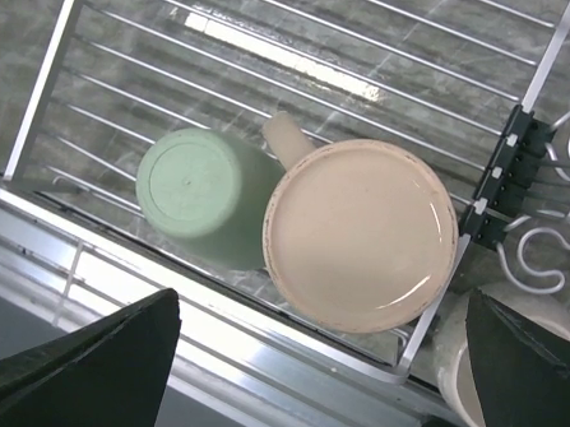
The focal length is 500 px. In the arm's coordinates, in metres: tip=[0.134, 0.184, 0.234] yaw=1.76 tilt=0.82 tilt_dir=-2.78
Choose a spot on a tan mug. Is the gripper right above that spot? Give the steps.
Tan mug: pixel (360, 232)
Spot straight below the gripper: (345, 283)
Error right in the picture ≈ 0.006 m
Error up in the picture ≈ 0.019 m
Picture right, in the arm's axes = (cos(yaw), sin(yaw)) = (cos(1.76), sin(1.76)) = (-0.188, 0.982)
Picture up, in the arm's axes = (-sin(yaw), cos(yaw)) = (-0.982, -0.188)
Move = error right × picture right + error up × picture up = 0.006 × (-0.188, 0.982) + 0.019 × (-0.982, -0.188) = (-0.020, 0.002) m
New position = tip + move = (0.134, 0.184) + (-0.020, 0.002) = (0.114, 0.186) m
Length of the move = √((-0.020)² + 0.002²) = 0.02010 m
Lined up (within 0.02 m)? 0.02010 ≥ 0.02, so no
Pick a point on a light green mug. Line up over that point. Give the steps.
Light green mug: pixel (194, 188)
Spot straight below the gripper: (345, 283)
Error right in the picture ≈ -0.076 m
Error up in the picture ≈ 0.038 m
Picture right, in the arm's axes = (cos(yaw), sin(yaw)) = (cos(1.76), sin(1.76)) = (-0.188, 0.982)
Picture up, in the arm's axes = (-sin(yaw), cos(yaw)) = (-0.982, -0.188)
Move = error right × picture right + error up × picture up = -0.076 × (-0.188, 0.982) + 0.038 × (-0.982, -0.188) = (-0.023, -0.082) m
New position = tip + move = (0.134, 0.184) + (-0.023, -0.082) = (0.111, 0.102) m
Length of the move = √((-0.023)² + (-0.082)²) = 0.085 m
Lined up to begin with (within 0.02 m)? 0.085 ≥ 0.02, so no
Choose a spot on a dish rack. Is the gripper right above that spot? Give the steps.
Dish rack: pixel (341, 28)
Spot straight below the gripper: (345, 283)
Error right in the picture ≈ -0.034 m
Error up in the picture ≈ 0.156 m
Picture right, in the arm's axes = (cos(yaw), sin(yaw)) = (cos(1.76), sin(1.76)) = (-0.188, 0.982)
Picture up, in the arm's axes = (-sin(yaw), cos(yaw)) = (-0.982, -0.188)
Move = error right × picture right + error up × picture up = -0.034 × (-0.188, 0.982) + 0.156 × (-0.982, -0.188) = (-0.147, -0.063) m
New position = tip + move = (0.134, 0.184) + (-0.147, -0.063) = (-0.013, 0.121) m
Length of the move = √((-0.147)² + (-0.063)²) = 0.160 m
Lined up (within 0.02 m)? 0.160 ≥ 0.02, so no
